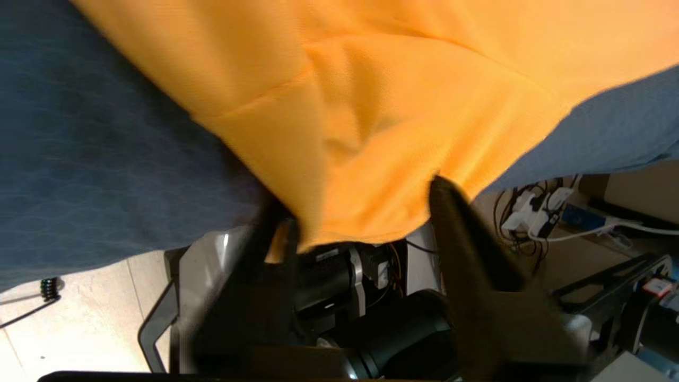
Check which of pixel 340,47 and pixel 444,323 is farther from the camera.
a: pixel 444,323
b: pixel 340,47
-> a
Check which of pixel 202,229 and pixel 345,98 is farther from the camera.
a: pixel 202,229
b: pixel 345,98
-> a
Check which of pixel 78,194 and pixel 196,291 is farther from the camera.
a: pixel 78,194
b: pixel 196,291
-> b
